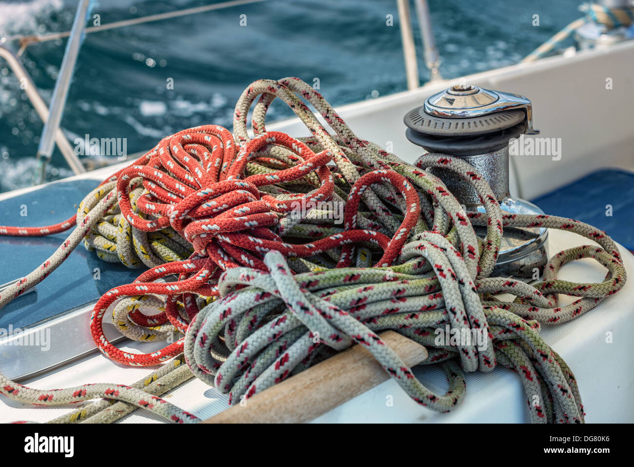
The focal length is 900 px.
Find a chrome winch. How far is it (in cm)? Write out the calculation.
Pixel: (487, 153)
Opposite edges: (449, 88), (534, 276)
Span in pixels = sqrt((534 - 449)^2 + (276 - 88)^2) = 206 px
Physical span: about 19.8 cm
Distance = focal length * physical span / span in pixels = 900 * 19.8 / 206 = 86.5 cm
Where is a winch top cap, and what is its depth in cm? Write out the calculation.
Pixel: (470, 113)
Opposite edges: (405, 116), (531, 109)
Span in pixels = sqrt((531 - 405)^2 + (116 - 109)^2) = 126 px
Physical span: about 12.0 cm
Distance = focal length * physical span / span in pixels = 900 * 12.0 / 126 = 85.7 cm
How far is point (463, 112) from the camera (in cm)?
84.4
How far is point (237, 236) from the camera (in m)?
0.773
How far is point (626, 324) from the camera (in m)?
0.820
